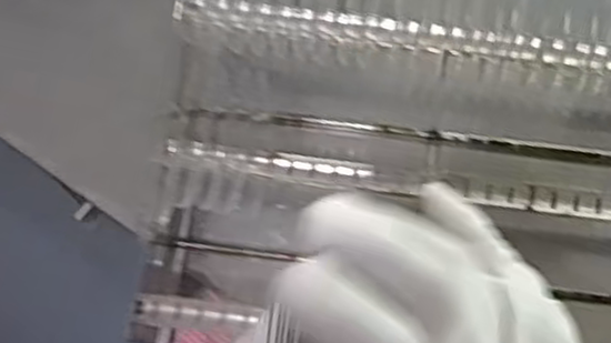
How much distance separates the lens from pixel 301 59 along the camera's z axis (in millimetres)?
547

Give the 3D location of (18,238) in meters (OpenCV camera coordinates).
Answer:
(-0.474, 0.112, 1.410)

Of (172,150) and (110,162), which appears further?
(110,162)

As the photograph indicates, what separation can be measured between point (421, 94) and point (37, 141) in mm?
255

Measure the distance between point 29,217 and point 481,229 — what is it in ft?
4.006

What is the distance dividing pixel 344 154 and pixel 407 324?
24.6 centimetres

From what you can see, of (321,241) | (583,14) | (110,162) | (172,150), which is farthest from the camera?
(583,14)

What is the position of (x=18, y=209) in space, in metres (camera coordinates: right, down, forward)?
(-0.474, 0.064, 1.412)

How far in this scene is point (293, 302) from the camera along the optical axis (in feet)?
0.831

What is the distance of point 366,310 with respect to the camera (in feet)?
0.842

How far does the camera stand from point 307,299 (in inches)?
9.95

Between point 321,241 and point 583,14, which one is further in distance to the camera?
point 583,14

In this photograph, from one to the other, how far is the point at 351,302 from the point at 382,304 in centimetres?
1.1

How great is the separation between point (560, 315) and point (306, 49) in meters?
0.300

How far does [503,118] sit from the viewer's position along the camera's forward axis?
555mm

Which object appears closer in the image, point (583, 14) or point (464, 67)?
point (464, 67)

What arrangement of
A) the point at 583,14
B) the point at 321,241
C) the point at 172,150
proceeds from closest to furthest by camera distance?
1. the point at 321,241
2. the point at 172,150
3. the point at 583,14

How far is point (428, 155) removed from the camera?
50.7cm

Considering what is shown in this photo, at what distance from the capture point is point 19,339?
1.386 metres

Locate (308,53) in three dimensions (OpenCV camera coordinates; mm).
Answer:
(3, -77, 547)

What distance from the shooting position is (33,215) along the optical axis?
1418 mm

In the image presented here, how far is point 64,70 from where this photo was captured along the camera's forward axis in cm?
58.5

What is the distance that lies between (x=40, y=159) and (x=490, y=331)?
0.358 meters
